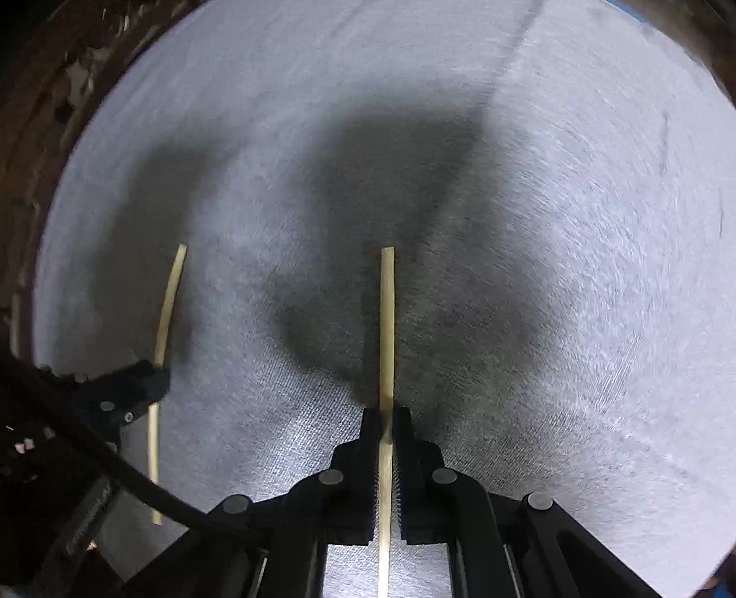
Report the depth value at the spot at pixel column 545, row 418.
113 mm

Tell me how far it is between the spot at pixel column 545, row 418 and the spot at pixel column 224, row 441.
155 mm

What distance is there between the spot at pixel column 300, row 108 and the spot at pixel column 260, row 133?
25 mm

